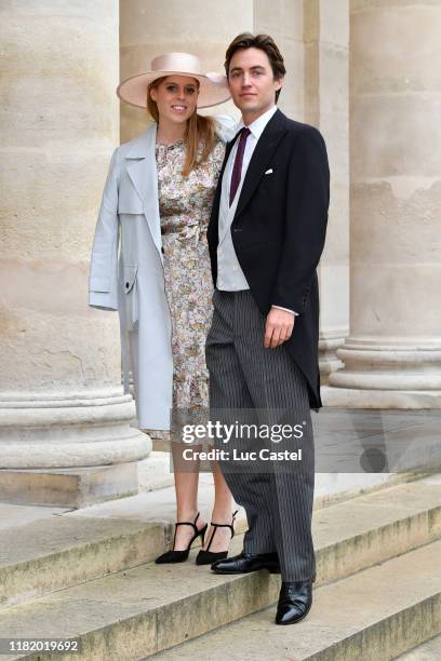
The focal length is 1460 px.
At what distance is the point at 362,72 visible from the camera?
1281cm

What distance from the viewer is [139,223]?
6.34 m

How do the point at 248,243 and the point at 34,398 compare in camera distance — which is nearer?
the point at 248,243

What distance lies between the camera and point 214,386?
241 inches

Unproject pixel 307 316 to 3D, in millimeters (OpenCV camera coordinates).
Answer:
(351, -54, 5891)

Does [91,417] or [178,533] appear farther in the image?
[91,417]

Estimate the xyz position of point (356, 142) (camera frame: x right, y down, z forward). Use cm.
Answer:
(120, -166, 1290)

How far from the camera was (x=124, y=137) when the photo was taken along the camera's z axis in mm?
11961

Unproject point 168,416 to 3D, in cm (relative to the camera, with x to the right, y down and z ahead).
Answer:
(-22, 37, 627)

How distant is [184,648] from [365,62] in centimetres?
796

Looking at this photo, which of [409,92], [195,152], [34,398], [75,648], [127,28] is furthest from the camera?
[409,92]

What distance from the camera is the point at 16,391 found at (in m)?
7.70

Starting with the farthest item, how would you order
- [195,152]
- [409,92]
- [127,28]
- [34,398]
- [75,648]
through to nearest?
1. [409,92]
2. [127,28]
3. [34,398]
4. [195,152]
5. [75,648]

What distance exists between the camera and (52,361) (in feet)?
25.2

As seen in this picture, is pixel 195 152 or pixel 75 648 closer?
pixel 75 648

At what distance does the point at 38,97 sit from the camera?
25.1ft

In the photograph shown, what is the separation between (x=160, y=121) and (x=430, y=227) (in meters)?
6.48

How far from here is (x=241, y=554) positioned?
627cm

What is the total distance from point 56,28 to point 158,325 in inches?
84.4

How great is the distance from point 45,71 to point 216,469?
99.4 inches

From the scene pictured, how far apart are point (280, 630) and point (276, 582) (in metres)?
0.51

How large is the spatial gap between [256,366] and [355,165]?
7.21m

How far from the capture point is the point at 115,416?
788 cm
